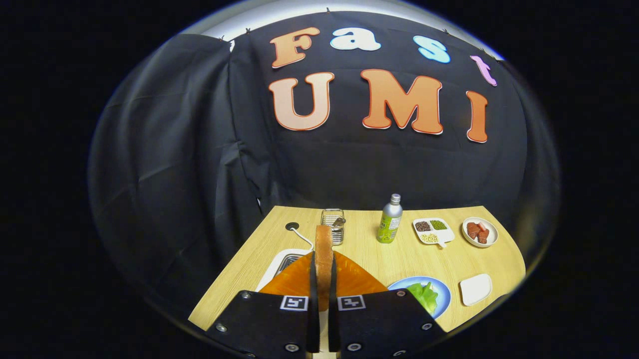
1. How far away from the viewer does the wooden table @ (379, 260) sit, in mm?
430
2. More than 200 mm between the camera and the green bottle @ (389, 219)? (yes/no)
yes
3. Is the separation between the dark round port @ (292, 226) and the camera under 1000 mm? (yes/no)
yes
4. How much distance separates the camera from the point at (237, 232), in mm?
818
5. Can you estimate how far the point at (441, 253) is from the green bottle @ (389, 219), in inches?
10.0
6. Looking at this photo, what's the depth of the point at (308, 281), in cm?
9.0
